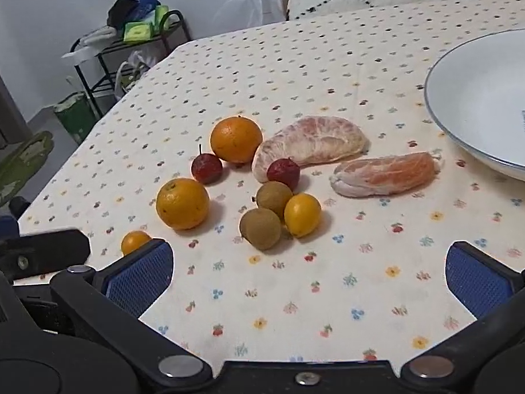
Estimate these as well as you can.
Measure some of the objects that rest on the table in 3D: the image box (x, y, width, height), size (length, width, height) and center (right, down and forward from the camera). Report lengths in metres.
- brown kiwi fruit: [239, 207, 43, 43], [0.025, 0.017, 0.022], [0.000, 0.023, 0.275] m
- orange fruit: [284, 194, 38, 44], [0.025, 0.018, 0.020], [0.026, 0.014, 0.274] m

